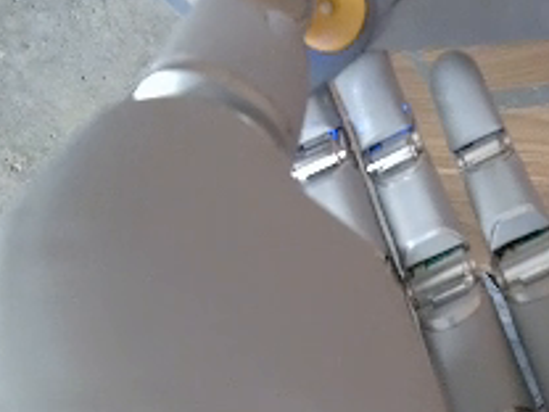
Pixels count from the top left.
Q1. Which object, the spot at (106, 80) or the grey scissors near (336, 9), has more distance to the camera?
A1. The spot at (106, 80).

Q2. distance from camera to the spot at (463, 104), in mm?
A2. 141 mm.

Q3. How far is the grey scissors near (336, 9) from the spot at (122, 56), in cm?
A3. 54.1 cm.

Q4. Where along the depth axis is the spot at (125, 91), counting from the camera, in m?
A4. 0.643 m.

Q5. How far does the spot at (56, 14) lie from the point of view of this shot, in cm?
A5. 61.8 cm.

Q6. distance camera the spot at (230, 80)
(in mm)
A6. 86 mm.

